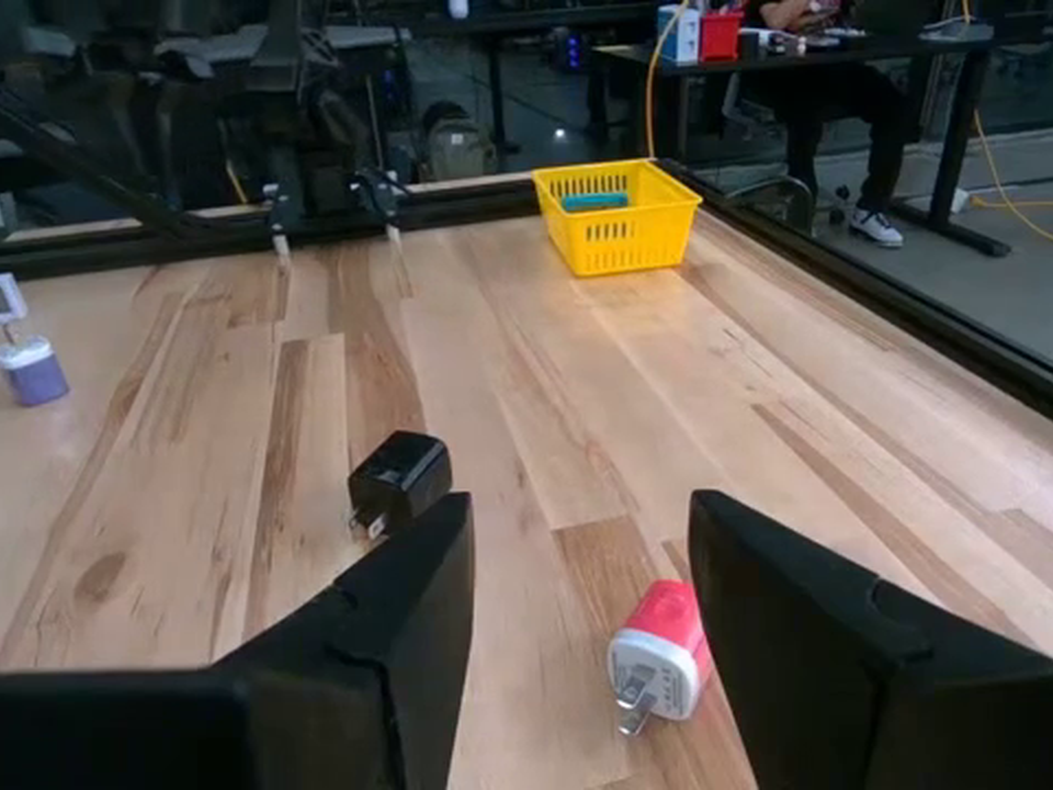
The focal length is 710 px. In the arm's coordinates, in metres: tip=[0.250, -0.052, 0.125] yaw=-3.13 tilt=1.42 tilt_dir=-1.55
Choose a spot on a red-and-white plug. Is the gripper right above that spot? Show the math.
Red-and-white plug: at (657, 657)
Where the gripper would land: below the picture
Error right in the picture ≈ 0.023 m
Error up in the picture ≈ 0.068 m
Picture right, in the arm's axes = (cos(yaw), sin(yaw)) = (cos(-3.13), sin(-3.13)) = (-1.000, -0.012)
Picture up, in the arm's axes = (-sin(yaw), cos(yaw)) = (0.012, -1.000)
Move = error right × picture right + error up × picture up = 0.023 × (-1.000, -0.012) + 0.068 × (0.012, -1.000) = (-0.022, -0.068) m
New position = tip + move = (0.250, -0.052) + (-0.022, -0.068) = (0.228, -0.120) m
Distance to move = √((-0.022)² + (-0.068)²) = 0.071 m
Lined up (within 0.02 m)? 0.071 ≥ 0.02, so no
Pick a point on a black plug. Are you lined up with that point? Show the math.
Black plug: at (398, 481)
Where the gripper would land: below the picture
Error right in the picture ≈ -0.074 m
Error up in the picture ≈ 0.167 m
Picture right, in the arm's axes = (cos(yaw), sin(yaw)) = (cos(-3.13), sin(-3.13)) = (-1.000, -0.012)
Picture up, in the arm's axes = (-sin(yaw), cos(yaw)) = (0.012, -1.000)
Move = error right × picture right + error up × picture up = -0.074 × (-1.000, -0.012) + 0.167 × (0.012, -1.000) = (0.076, -0.166) m
New position = tip + move = (0.250, -0.052) + (0.076, -0.166) = (0.326, -0.218) m
Distance to move = √(0.076² + (-0.166)²) = 0.183 m
Lined up (within 0.02 m)? 0.183 ≥ 0.02, so no
